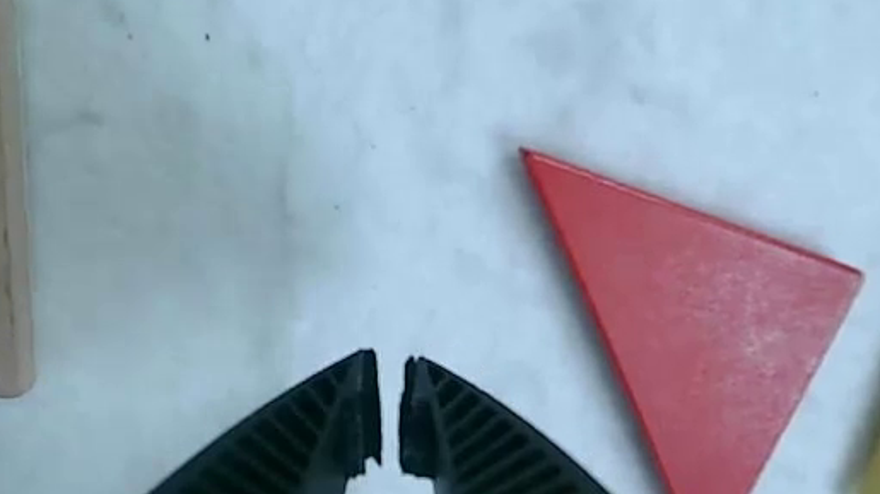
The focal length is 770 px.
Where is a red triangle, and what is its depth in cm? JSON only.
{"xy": [718, 317], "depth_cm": 14.5}
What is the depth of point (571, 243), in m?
0.14
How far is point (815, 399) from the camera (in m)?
0.16
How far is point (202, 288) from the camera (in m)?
0.15
